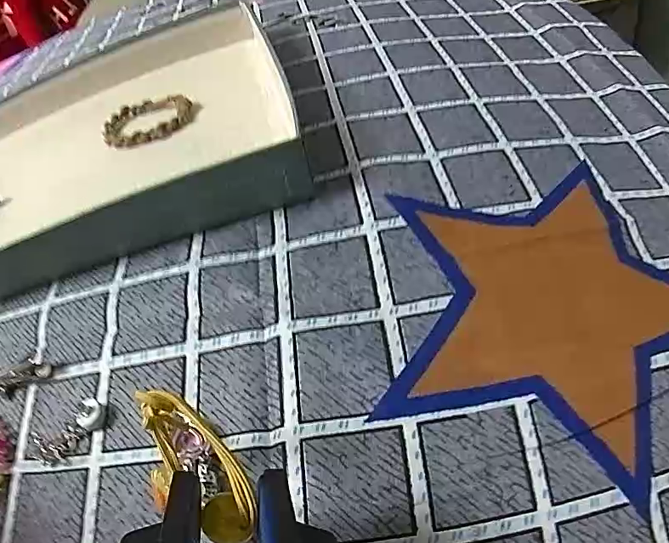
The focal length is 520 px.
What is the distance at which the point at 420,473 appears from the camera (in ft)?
0.510

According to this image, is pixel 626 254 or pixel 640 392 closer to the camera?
pixel 640 392

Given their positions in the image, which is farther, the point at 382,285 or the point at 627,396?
the point at 382,285

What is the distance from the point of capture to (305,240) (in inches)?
8.90

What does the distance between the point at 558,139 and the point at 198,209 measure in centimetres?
18.5

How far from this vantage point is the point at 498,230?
215 millimetres

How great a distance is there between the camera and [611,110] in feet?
0.868

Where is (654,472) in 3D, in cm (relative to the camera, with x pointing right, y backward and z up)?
(11.1, -14.2, -5.9)

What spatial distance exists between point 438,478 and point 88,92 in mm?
374

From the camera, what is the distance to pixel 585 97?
10.82 inches

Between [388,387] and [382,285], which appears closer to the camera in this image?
[388,387]

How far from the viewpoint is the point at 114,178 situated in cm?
28.0

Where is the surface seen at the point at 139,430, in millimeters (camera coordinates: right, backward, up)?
(-72, -179, -59)

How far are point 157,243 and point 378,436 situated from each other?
140 mm

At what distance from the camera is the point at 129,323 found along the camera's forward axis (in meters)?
0.212

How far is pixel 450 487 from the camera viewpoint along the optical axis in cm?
15.1

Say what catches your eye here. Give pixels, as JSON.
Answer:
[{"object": "yellow cord bracelet", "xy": [221, 501]}]

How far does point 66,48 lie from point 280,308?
47.0cm
